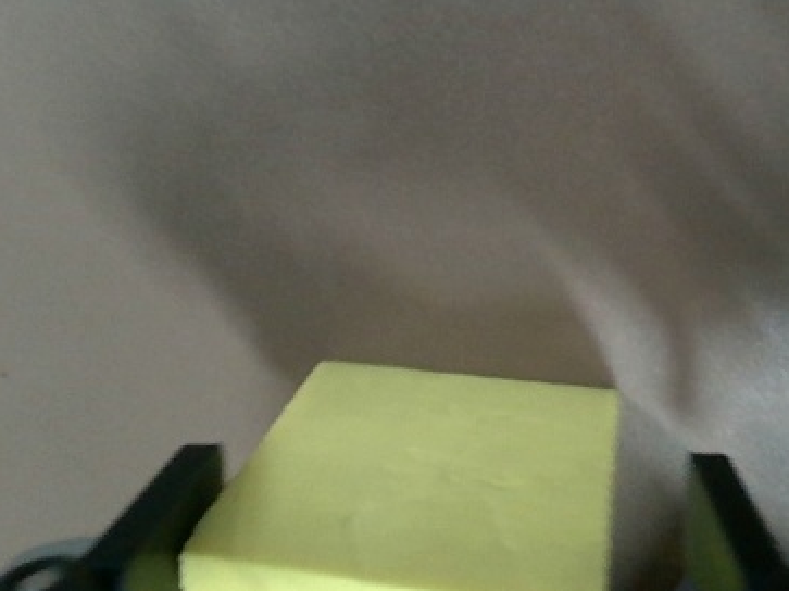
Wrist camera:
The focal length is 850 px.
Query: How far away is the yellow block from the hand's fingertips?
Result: 3.8 centimetres
